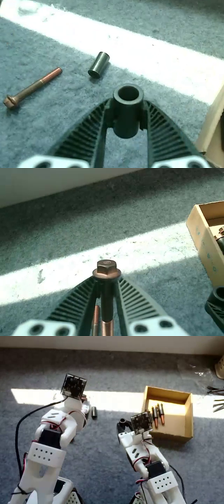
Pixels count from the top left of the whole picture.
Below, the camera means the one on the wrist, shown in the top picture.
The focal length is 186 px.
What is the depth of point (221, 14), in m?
0.334
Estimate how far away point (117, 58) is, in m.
0.271
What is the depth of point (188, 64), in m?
0.266
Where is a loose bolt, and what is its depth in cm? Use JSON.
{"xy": [32, 87], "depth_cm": 23.2}
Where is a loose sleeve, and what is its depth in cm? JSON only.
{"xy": [98, 64], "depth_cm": 24.6}
